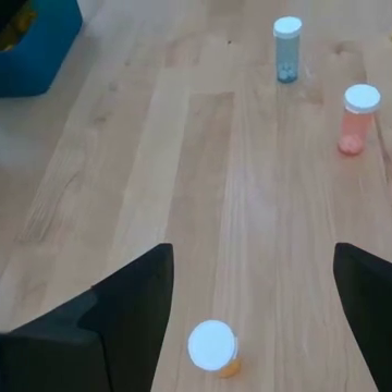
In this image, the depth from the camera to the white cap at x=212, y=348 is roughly 19 centimetres.
